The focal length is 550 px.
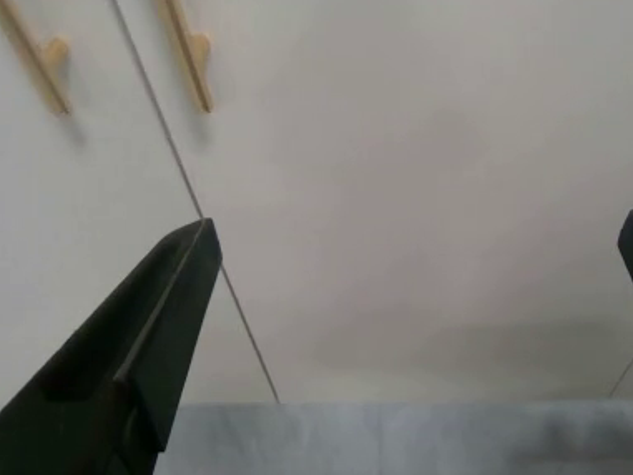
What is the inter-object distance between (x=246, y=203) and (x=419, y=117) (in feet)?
0.492

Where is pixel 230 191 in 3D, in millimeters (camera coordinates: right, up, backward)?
(-62, 34, -414)

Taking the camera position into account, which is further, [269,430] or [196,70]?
[269,430]

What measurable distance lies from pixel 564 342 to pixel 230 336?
35.7 cm

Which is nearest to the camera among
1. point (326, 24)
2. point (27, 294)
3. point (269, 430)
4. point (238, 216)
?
point (326, 24)

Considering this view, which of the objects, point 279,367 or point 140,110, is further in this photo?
point 279,367

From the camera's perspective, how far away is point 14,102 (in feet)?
1.205

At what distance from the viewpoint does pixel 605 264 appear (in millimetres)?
446

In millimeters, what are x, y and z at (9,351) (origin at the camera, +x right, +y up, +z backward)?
(-334, -126, -627)

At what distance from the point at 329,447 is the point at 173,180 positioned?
52.7 centimetres

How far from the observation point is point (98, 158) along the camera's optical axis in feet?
1.312

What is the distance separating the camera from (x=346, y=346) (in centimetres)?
58.1

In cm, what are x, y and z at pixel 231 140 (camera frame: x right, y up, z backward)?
(-5.5, 6.5, -37.6)

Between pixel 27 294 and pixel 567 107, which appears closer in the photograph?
pixel 567 107

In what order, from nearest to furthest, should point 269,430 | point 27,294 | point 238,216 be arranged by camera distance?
point 238,216, point 27,294, point 269,430

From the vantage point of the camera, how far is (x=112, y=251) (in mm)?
480

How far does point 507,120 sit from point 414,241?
0.441 ft

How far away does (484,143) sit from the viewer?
0.359 metres

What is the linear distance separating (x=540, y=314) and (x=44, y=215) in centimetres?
44.9

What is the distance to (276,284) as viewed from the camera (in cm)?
50.2

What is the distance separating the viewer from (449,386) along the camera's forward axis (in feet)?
2.106

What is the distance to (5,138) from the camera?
15.44 inches

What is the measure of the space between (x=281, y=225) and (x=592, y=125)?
240 mm
